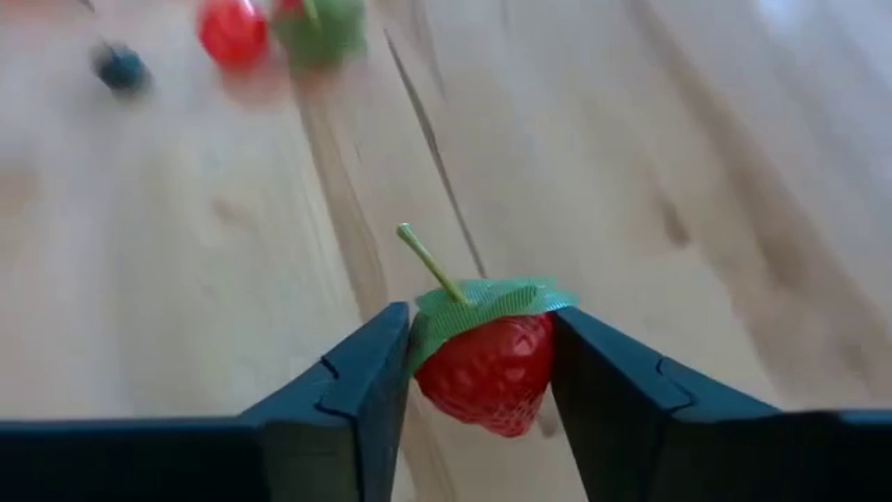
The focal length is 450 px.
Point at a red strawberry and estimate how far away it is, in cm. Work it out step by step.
Pixel: (484, 375)
Edges: (442, 345), (548, 383)
Size in pixels = sqrt((548 - 442)^2 + (383 - 345)^2) = 113 px
True size: about 2.4 cm
Distance = focal length * true size / size in pixels = 450 * 2.4 / 113 = 9.6 cm
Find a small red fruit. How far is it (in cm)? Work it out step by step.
Pixel: (233, 29)
Edges: (198, 35), (268, 35)
Size in pixels = 268 - 198 = 70 px
True size: about 2.4 cm
Distance = focal length * true size / size in pixels = 450 * 2.4 / 70 = 15.4 cm
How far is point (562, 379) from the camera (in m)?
0.095
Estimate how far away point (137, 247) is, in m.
0.149
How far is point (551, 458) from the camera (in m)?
0.143
